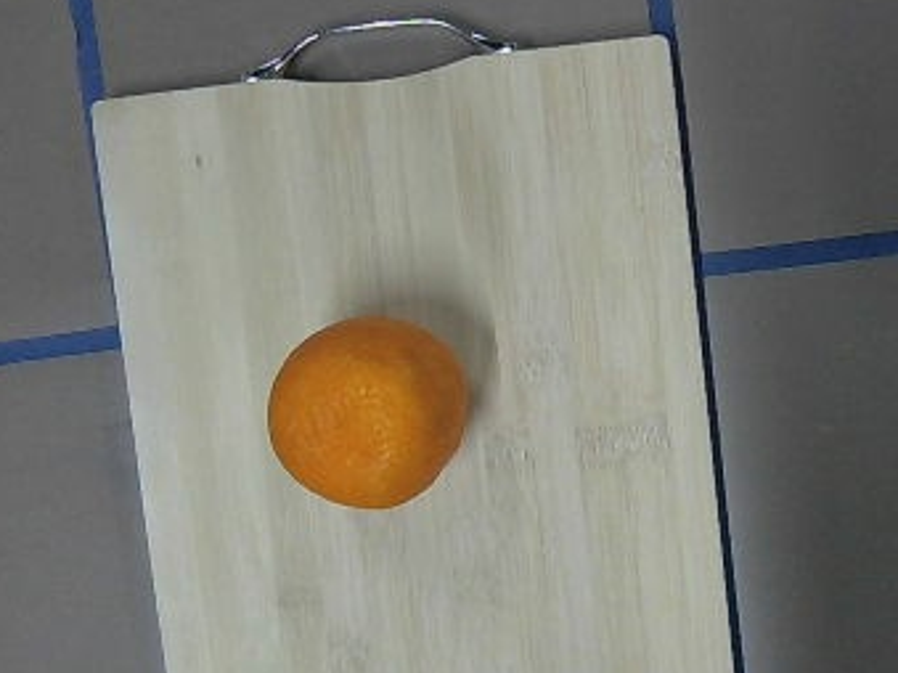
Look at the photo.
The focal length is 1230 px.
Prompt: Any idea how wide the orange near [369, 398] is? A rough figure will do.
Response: 7 cm.

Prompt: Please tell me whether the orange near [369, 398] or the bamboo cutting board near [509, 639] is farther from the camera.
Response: The bamboo cutting board.

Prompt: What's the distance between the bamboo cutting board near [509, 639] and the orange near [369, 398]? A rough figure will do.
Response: 14 cm.

